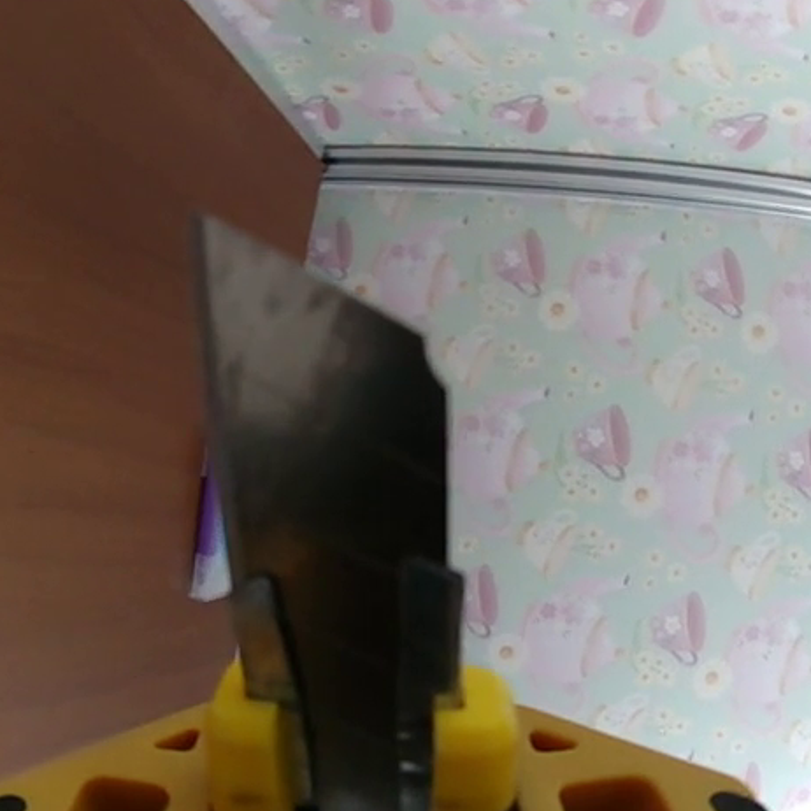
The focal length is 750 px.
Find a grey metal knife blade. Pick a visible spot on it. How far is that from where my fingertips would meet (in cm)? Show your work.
Where the fingertips would meet: at (391, 721), depth ≈ 9.0 cm
Grey metal knife blade: at (323, 492), depth ≈ 6.5 cm
Ahead = object depth − fingertip depth = 6.5 − 9.0 = -2.5 cm
Right of the fingertips ≈ -0.7 cm
Down from the fingertips ≈ -3.7 cm
Distance = √(ahead² + right² + down²) = √((-2.5)² + (-0.7)² + (-3.7)²) = 4.5 cm
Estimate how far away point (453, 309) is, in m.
0.72
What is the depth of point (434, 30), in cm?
53.3
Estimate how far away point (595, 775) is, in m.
0.07
